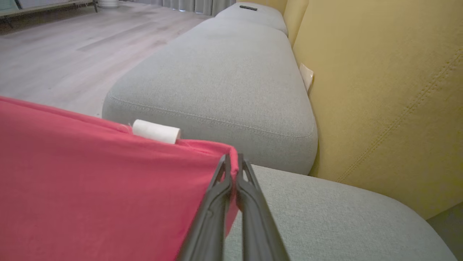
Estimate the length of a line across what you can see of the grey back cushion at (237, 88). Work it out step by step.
Actual size ≈ 50.9 cm
Edges: (144, 60), (311, 110)
Size in the image = √((311 - 144)² + (110 - 60)²) = 174 px
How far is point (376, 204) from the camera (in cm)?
27.6
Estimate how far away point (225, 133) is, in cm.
40.9
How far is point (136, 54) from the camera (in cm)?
140.6
